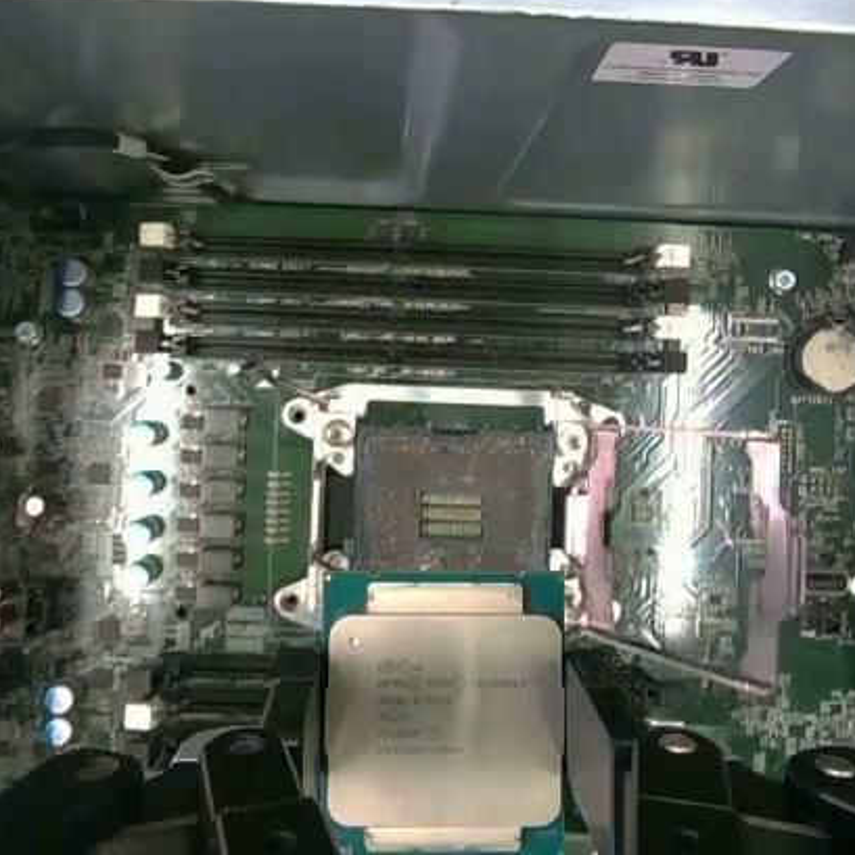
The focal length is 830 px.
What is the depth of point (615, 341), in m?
0.251
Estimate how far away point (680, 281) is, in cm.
23.9
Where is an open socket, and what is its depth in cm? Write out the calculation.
Position in the image: (458, 502)
Edge pixels: (354, 498), (552, 498)
Size in the image = 552 - 354 = 198 px
Actual size ~ 5.9 cm
Depth = focal length * actual size / size in the image = 830 * 5.9 / 198 = 24.7 cm
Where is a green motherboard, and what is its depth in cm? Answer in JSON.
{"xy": [711, 544], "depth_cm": 25.2}
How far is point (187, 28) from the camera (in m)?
0.138
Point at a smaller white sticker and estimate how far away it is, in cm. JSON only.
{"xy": [690, 61], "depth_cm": 14.3}
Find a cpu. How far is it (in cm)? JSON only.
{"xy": [444, 699], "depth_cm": 14.7}
